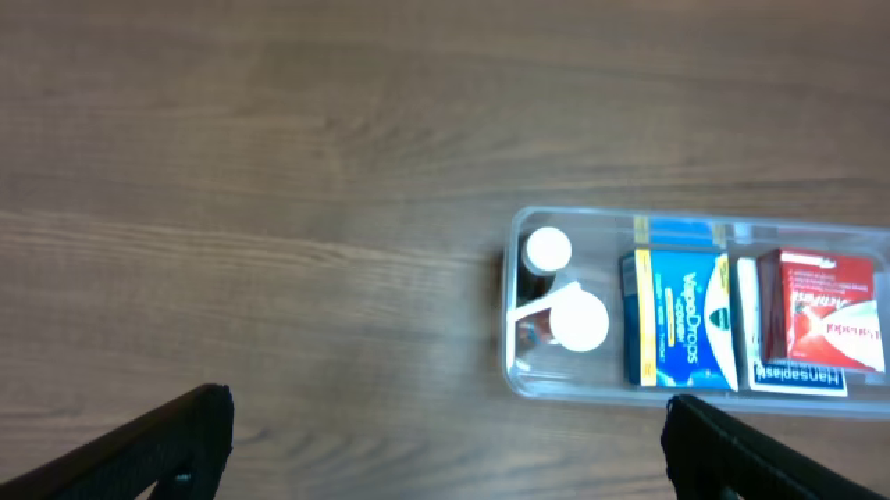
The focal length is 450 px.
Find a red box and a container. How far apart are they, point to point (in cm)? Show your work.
Red box: at (816, 285), depth ≈ 34.2 cm
Container: at (551, 372), depth ≈ 38.8 cm
Gap in the image plane ≈ 20.9 cm
Depth gap = 38.8 - 34.2 = 4.6 cm
Total distance = √(gap in the image plane² + depth gap²) = √(20.9² + 4.6²) = 21.4 cm
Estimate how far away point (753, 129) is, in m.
0.453
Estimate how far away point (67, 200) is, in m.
0.400
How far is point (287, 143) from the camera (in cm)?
42.3
